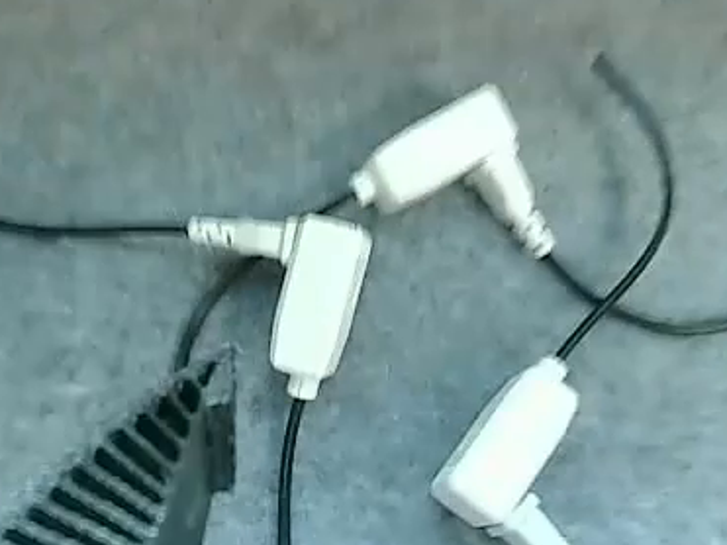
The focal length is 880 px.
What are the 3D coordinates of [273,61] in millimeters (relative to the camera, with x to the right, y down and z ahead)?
(-34, -81, 336)

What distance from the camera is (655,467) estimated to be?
30.7 centimetres

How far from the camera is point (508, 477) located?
0.273 metres

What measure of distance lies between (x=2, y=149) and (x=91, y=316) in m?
0.073

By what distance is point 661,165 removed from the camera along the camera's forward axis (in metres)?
0.340

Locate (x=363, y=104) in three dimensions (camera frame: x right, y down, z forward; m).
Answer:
(0.000, -0.063, 0.335)

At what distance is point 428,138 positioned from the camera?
0.303m

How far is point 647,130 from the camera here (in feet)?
1.132

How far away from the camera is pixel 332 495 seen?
0.293m

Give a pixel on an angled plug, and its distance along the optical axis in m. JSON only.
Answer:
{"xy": [443, 153], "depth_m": 0.303}

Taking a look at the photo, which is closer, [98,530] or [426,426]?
[98,530]

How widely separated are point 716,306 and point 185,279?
18.7cm

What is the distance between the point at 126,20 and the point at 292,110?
7.5 cm

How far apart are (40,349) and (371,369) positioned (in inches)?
4.49

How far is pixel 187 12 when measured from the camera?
0.339m

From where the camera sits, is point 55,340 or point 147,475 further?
point 55,340

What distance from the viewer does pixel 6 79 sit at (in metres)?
0.323

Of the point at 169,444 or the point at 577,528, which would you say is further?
the point at 577,528
